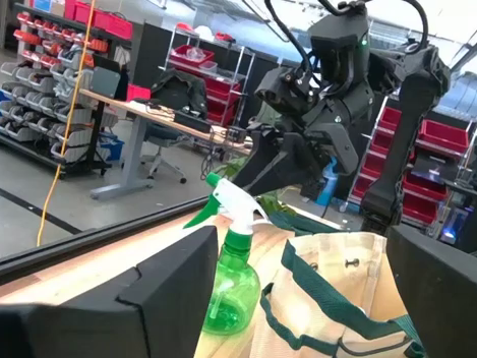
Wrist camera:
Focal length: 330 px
Horizontal and vertical move so the jaws point at the green spray bottle at column 237, row 286 (inches)? left 2.1, then down 6.9
How far does the hand have to reach forward to get level with the green spray bottle at column 237, row 286 (inches)? 8.3
